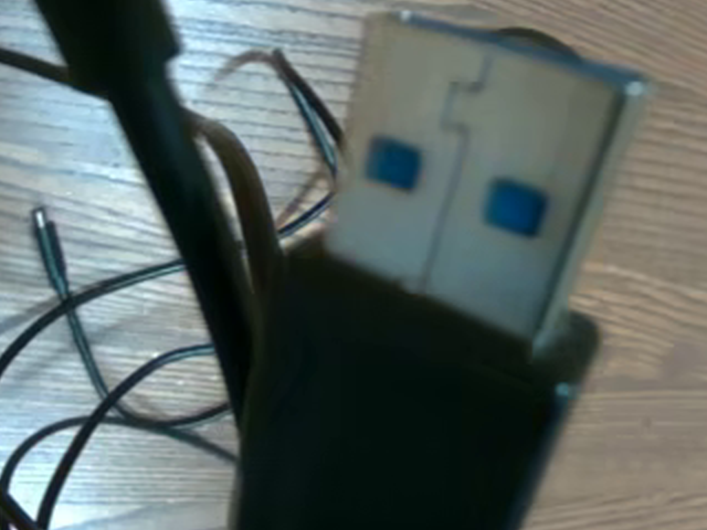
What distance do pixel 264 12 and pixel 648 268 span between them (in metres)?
0.307

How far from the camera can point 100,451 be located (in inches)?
13.33

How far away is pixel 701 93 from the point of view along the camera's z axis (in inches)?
18.45

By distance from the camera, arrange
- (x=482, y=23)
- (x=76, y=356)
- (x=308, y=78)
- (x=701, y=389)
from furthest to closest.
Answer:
(x=701, y=389) > (x=482, y=23) > (x=308, y=78) > (x=76, y=356)

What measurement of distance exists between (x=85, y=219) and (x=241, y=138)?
80 mm

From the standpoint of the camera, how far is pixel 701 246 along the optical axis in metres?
0.503

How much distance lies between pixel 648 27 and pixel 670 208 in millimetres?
119

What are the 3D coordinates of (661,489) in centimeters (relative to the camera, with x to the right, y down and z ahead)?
(23.1, 16.9, 54.7)

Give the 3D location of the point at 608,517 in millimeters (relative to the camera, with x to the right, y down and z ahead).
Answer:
(185, 184, 527)

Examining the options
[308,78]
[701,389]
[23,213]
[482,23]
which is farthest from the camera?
[701,389]

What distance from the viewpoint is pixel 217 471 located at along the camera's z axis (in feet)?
1.214

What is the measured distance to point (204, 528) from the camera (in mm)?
374

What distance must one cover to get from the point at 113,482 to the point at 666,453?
40.0 cm

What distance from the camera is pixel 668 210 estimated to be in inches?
18.89

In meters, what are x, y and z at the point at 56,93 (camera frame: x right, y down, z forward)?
(-0.124, -0.071, 0.293)

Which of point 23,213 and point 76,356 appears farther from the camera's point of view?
point 76,356

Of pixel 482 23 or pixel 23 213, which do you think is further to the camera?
pixel 482 23

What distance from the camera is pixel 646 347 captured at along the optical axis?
19.75 inches

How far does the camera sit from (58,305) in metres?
0.313

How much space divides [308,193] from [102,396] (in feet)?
0.454

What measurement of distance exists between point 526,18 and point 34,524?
35.9 centimetres

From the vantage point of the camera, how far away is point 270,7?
327 mm
